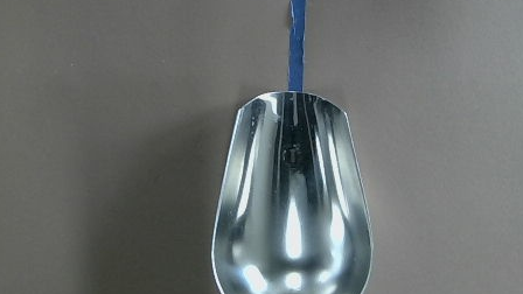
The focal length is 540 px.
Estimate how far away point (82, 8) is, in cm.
36.5
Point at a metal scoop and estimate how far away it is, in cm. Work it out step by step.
Pixel: (292, 235)
Edge pixels: (214, 226), (372, 248)
Size in the image = √((372 − 214)² + (248 − 226)²) = 160 px
Real size ≈ 9.7 cm
Depth = focal length × real size / size in the image = 540 × 9.7 / 160 = 32.7 cm
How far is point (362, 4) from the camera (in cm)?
36.0
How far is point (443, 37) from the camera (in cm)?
35.9
